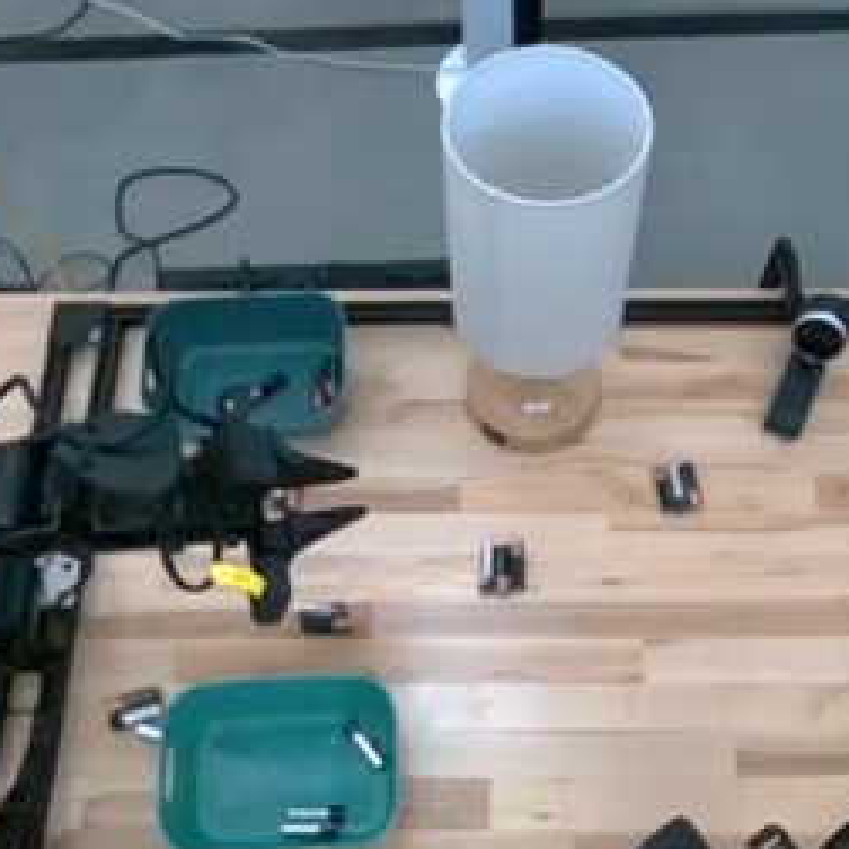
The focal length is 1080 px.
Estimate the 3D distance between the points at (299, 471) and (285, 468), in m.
0.012
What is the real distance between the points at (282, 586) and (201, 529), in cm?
7.5
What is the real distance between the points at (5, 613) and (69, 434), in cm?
30.3
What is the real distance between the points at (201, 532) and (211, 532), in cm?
0.7
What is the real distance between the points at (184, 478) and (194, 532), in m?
0.039
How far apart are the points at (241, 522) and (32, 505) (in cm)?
13.9
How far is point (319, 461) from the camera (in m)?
0.832
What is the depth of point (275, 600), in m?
0.748
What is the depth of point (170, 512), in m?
0.755
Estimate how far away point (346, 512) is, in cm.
82.2
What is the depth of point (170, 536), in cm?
76.3
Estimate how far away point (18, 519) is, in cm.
71.2
